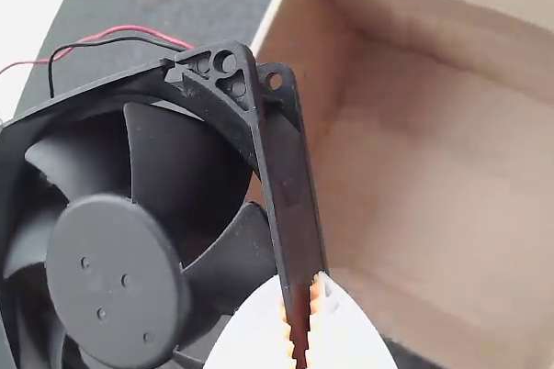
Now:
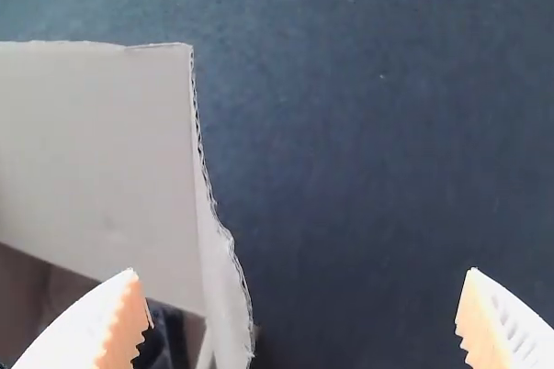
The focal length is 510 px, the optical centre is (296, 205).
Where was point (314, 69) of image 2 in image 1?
out of view
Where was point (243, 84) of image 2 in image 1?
out of view
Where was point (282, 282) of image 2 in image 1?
out of view
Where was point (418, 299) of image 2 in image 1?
out of view
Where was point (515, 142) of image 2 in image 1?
out of view
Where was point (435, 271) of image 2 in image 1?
out of view
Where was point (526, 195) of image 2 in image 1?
out of view
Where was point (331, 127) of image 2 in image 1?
out of view
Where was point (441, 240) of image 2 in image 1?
out of view
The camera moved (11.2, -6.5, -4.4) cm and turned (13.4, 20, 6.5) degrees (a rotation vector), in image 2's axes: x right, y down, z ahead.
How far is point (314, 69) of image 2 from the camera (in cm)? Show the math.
Same point in image 1: out of view, so can't triangulate
Depth: about 37.1 cm
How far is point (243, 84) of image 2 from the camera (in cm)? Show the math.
Same point in image 1: out of view, so can't triangulate
Depth: about 37.5 cm
